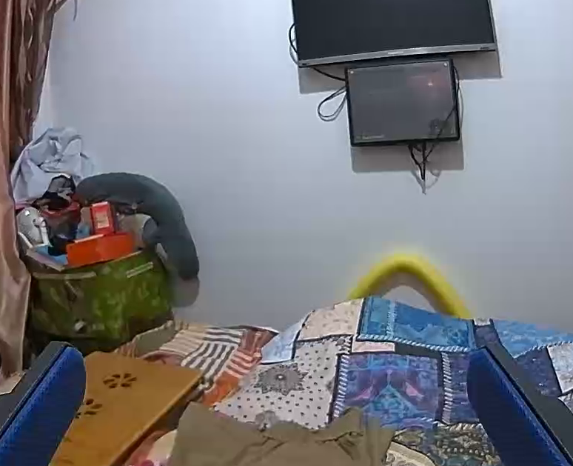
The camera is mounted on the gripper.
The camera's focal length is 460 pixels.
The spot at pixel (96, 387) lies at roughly 0.9 metres from the camera.
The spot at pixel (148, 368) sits 1.0 metres from the camera.
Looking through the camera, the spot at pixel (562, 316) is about 1.6 metres away.
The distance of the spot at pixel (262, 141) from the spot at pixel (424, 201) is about 0.7 metres.
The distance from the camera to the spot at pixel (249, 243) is 1.9 metres.
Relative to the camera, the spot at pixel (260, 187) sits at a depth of 1.8 metres.
